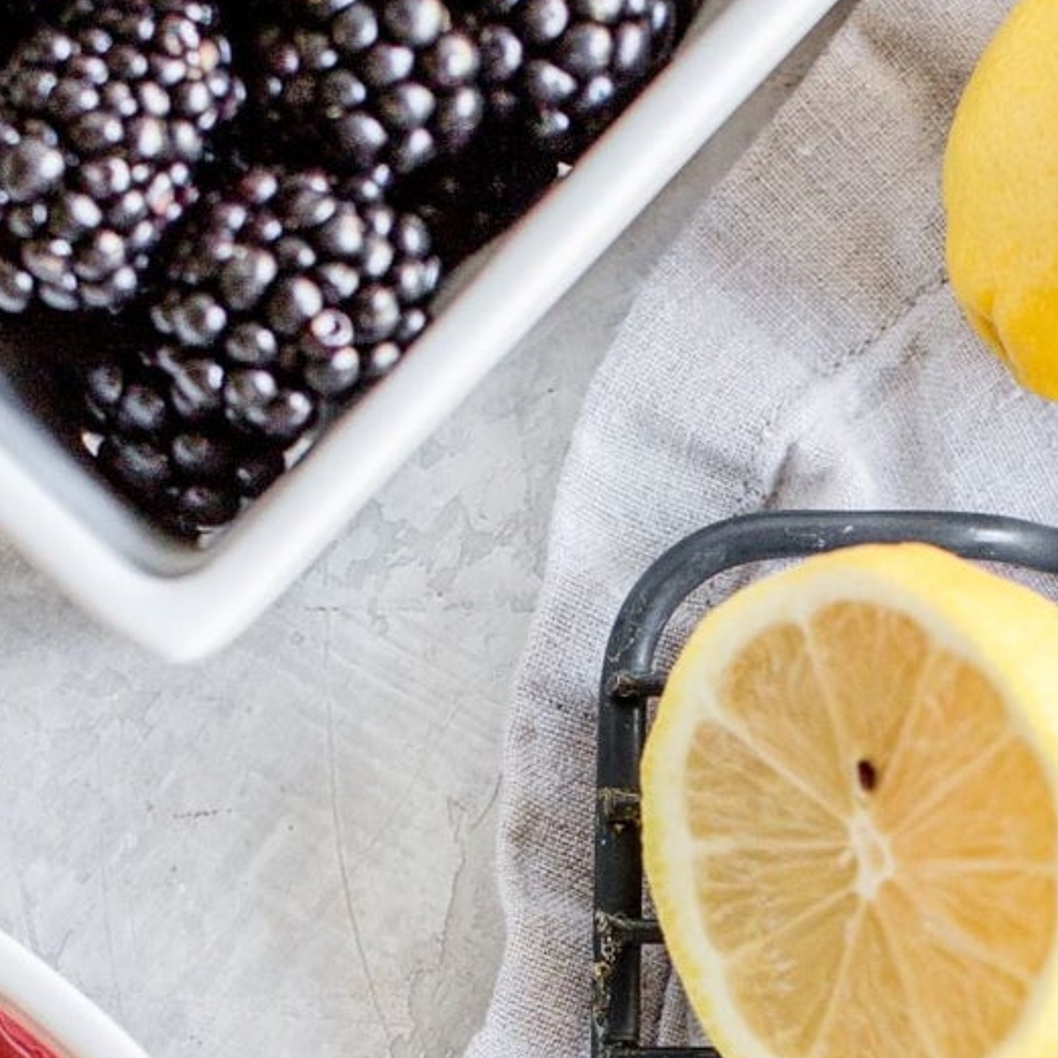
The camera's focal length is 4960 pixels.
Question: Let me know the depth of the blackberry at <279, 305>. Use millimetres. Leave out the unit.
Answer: 465

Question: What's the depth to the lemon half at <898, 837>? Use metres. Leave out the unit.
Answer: 0.478

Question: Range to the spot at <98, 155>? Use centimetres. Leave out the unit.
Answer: 45.7

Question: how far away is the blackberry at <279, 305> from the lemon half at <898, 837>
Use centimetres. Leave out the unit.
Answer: 7.7

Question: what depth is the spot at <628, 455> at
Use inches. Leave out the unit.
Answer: 20.7

